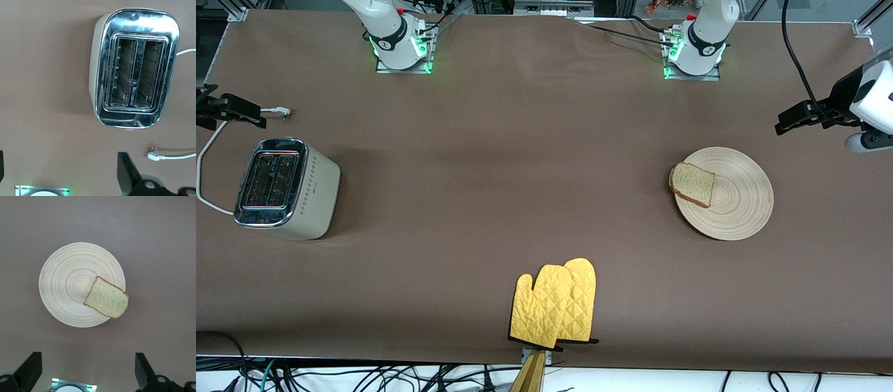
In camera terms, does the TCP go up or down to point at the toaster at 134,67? Up
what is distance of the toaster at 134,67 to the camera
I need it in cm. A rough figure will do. Around 39 cm
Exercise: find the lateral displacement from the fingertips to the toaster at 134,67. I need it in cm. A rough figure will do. Right: 13 cm
